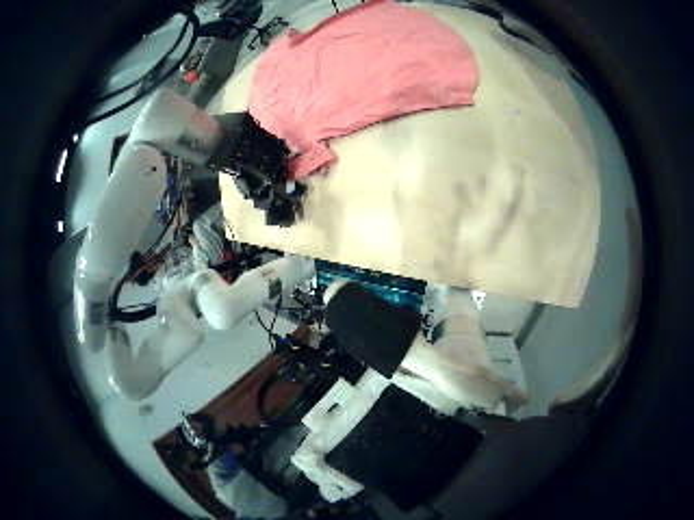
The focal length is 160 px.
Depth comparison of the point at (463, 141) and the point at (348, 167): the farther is the point at (348, 167).
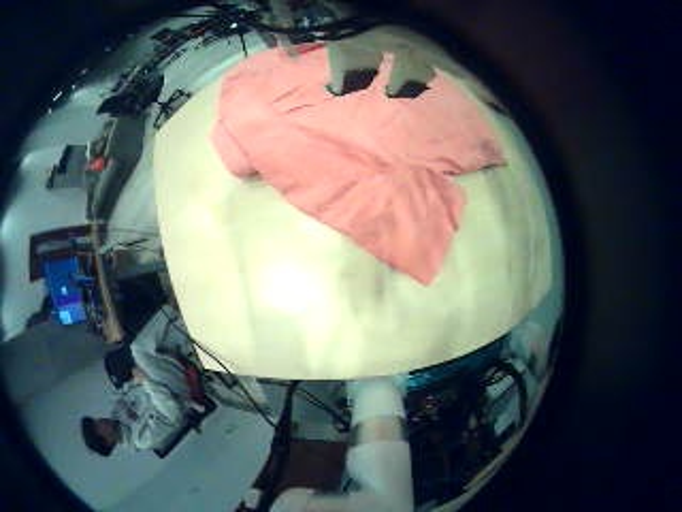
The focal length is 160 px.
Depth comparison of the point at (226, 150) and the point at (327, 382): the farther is the point at (327, 382).
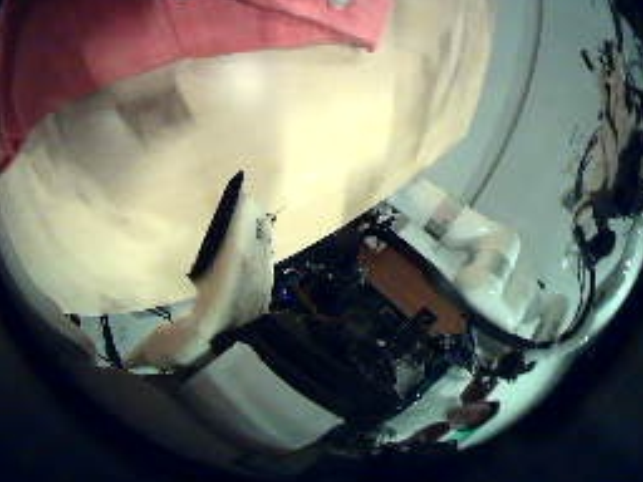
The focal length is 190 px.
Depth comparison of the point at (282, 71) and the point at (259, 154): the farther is the point at (259, 154).
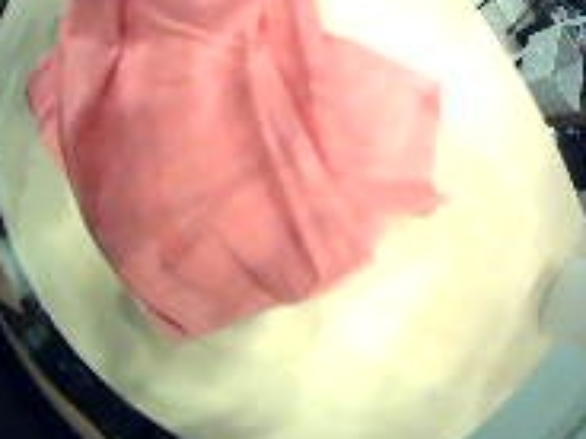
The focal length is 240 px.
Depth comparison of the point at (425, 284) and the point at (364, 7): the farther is the point at (425, 284).
